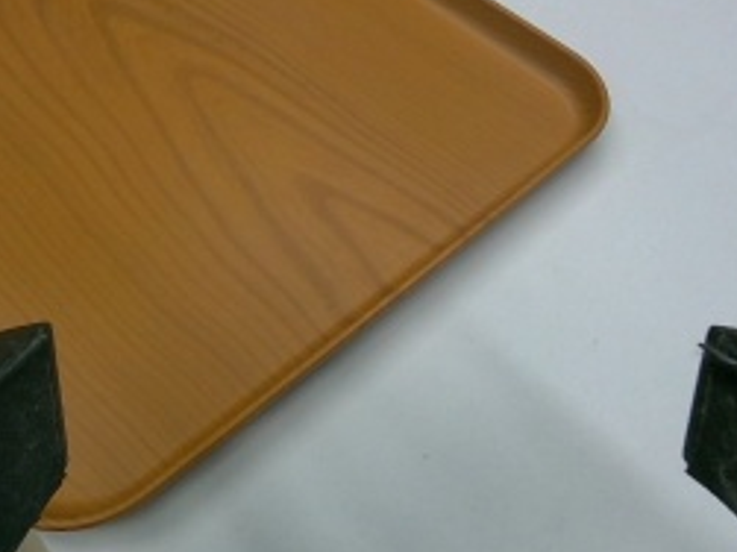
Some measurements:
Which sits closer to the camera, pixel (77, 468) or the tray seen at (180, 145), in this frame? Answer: Of pixel (77, 468) and the tray seen at (180, 145), the camera is closer to pixel (77, 468).
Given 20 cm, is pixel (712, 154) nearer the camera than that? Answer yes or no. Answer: no
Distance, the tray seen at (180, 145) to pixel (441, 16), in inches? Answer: The estimated distance from pixel (441, 16) to the tray seen at (180, 145) is 5.3 in.
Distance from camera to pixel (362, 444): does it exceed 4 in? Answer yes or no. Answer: yes
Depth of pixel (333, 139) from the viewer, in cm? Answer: The distance between the lens and pixel (333, 139) is 25.0 cm.
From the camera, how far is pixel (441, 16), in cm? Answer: From the lens, pixel (441, 16) is about 29.5 cm away.
